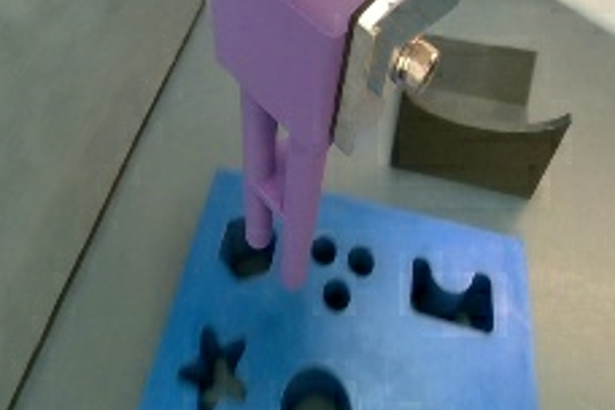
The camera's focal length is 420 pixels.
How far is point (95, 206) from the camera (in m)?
0.386
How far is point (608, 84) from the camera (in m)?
0.410
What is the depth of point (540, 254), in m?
0.334
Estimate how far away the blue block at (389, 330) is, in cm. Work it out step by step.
Actual span ≈ 23.1 cm
Edge pixels: (168, 330), (530, 330)
Apparent span = 530 − 168 = 362 px
Distance from the camera = focal length × actual span / apparent span = 420 × 23.1 / 362 = 26.8 cm
